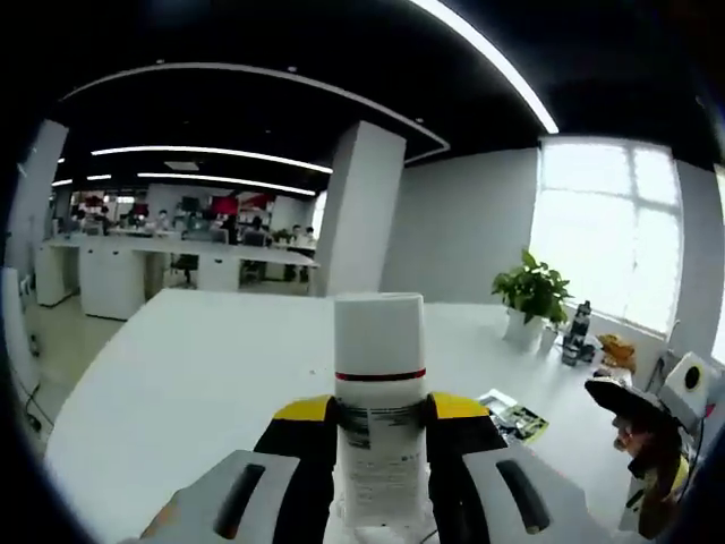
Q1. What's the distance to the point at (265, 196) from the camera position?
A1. Approx. 14.6 ft.

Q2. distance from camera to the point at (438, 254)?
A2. Approx. 10.7 ft.

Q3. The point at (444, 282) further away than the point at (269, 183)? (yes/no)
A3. No.

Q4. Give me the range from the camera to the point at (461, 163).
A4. Approx. 9.6 ft.

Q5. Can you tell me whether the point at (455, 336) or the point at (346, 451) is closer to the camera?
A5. The point at (346, 451).

